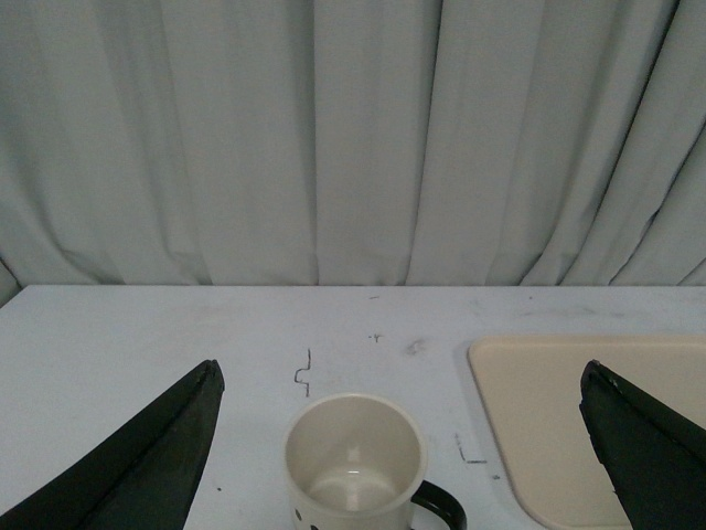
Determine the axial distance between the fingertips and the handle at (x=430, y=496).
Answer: Moving straight along its axis, the tool tip reaches the level of the handle at (x=430, y=496) after 8.7 cm.
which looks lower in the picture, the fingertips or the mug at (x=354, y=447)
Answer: In the picture, the mug at (x=354, y=447) appears lower than the fingertips.
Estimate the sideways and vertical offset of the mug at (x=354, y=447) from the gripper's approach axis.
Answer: The alignment correction needed for the mug at (x=354, y=447) in gripper coordinates is 0.7 cm to the left and 22.7 cm down.
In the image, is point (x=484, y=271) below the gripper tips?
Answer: No.
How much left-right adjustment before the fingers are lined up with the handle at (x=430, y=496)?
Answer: Compared with the fingertips, the handle at (x=430, y=496) sits off to the side by 4.0 cm to the right.
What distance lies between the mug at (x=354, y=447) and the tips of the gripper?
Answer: The mug at (x=354, y=447) sits 27.6 cm from the gripper's fingertips.
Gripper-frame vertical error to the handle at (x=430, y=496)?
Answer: The up/down offset of the handle at (x=430, y=496) from the tool axis, in the gripper's frame, is 18.6 cm down.
